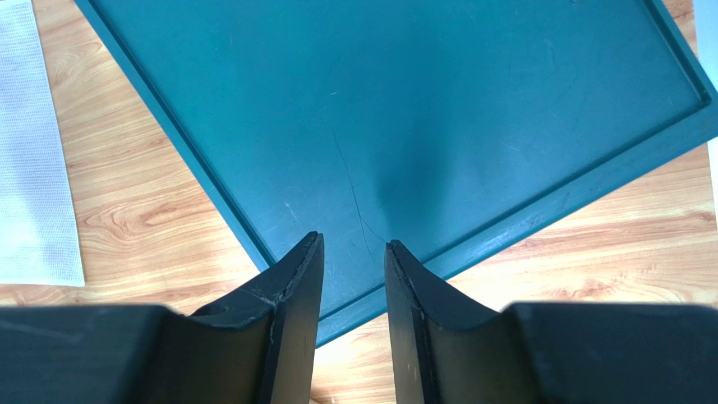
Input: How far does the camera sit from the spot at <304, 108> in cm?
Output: 19.0 centimetres
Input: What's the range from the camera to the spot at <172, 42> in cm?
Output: 19.7 centimetres
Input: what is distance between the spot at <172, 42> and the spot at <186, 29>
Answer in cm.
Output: 1.1 centimetres
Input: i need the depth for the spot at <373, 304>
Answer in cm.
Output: 20.0 centimetres
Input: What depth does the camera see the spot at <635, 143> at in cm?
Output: 15.8 centimetres
